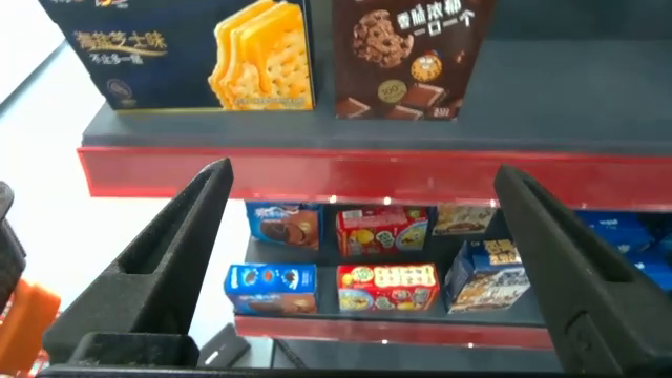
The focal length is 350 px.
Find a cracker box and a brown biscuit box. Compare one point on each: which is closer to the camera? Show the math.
Cracker box: pixel (376, 287), depth ~ 51.3 cm
Brown biscuit box: pixel (406, 41), depth ~ 19.6 cm
Depths: 19.6 < 51.3
Closer: brown biscuit box
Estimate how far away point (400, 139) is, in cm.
22.8
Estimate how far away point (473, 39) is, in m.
0.192
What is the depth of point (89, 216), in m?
1.218
